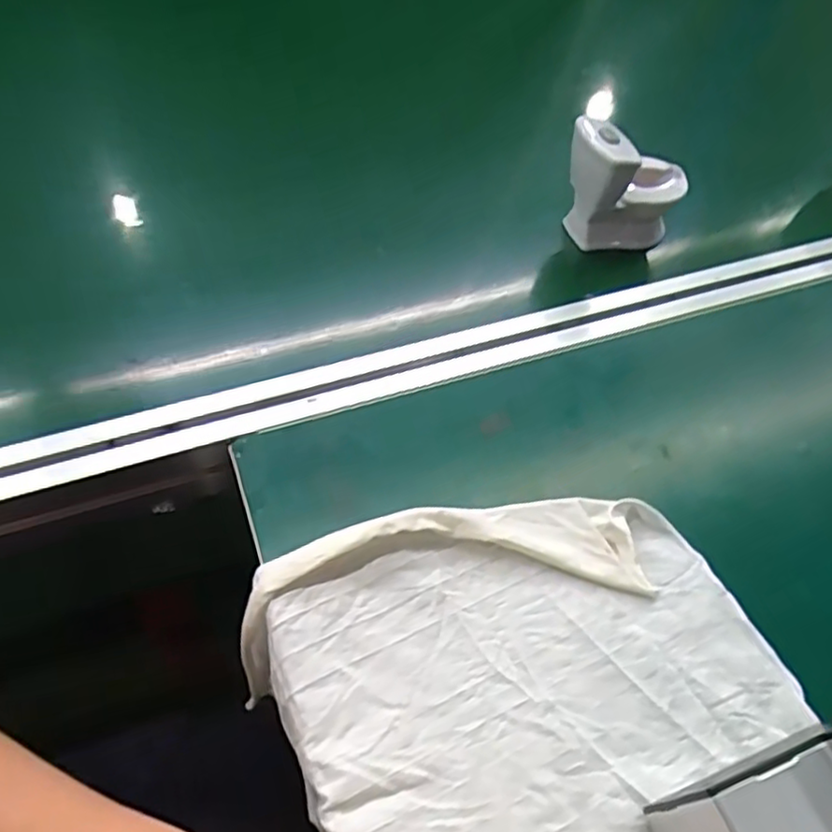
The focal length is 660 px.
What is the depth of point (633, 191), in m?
0.52
